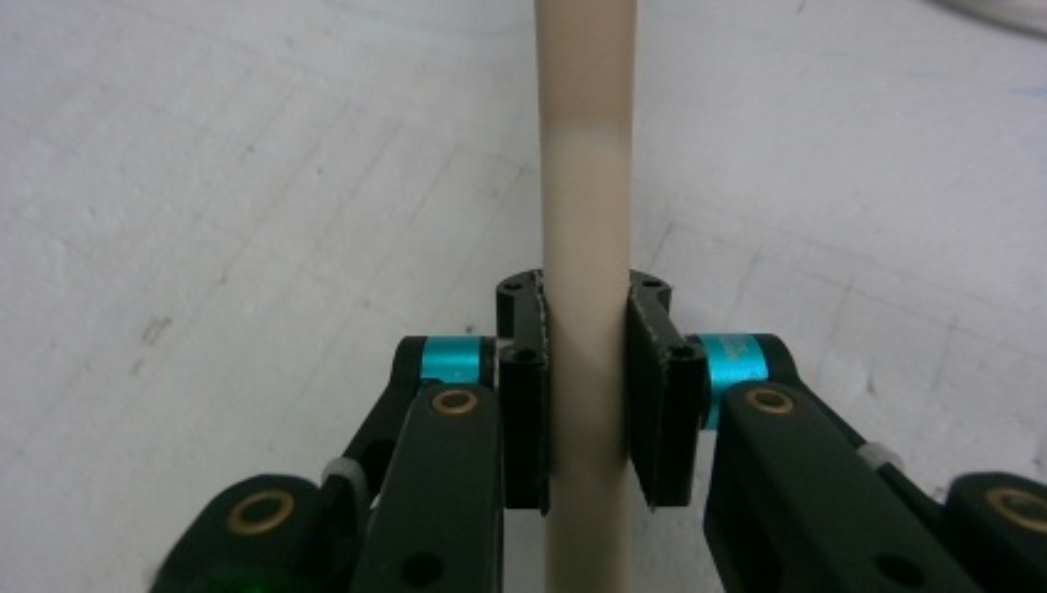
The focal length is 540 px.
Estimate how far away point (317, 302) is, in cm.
13.0
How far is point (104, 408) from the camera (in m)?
0.13
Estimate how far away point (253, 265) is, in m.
0.14
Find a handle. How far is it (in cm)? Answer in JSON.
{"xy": [588, 359], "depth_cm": 8.6}
